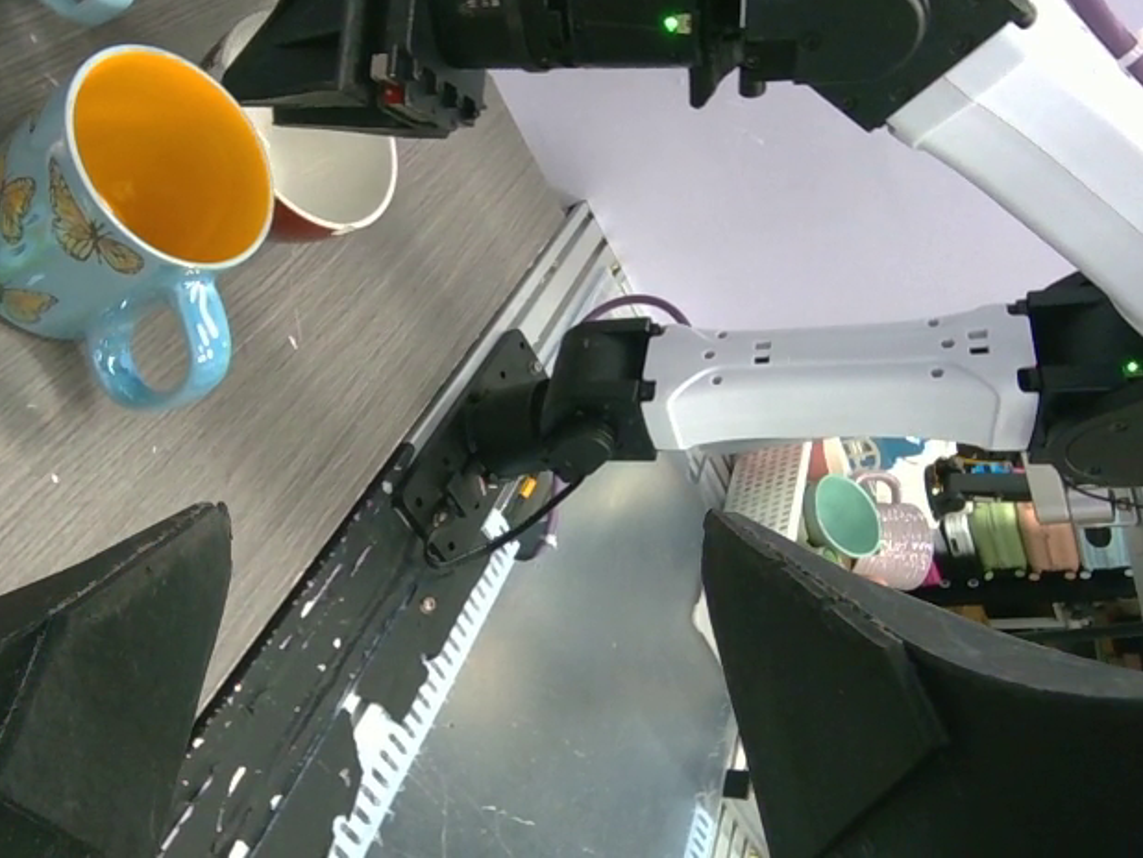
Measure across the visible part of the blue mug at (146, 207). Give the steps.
Real span ≈ 12.9 cm
Edge pixels: (53, 338), (227, 94)
Span in the image = √((227 − 53)² + (338 − 94)²) = 300 px
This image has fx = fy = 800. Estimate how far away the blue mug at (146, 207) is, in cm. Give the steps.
Distance = focal length × real span / span in the image = 800 × 12.9 / 300 = 34.4 cm
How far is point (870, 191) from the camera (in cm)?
65.2
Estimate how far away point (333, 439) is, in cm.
48.2
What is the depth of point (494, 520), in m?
0.580
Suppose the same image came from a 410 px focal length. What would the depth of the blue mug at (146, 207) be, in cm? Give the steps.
Distance = focal length × real span / span in the image = 410 × 12.9 / 300 = 17.6 cm
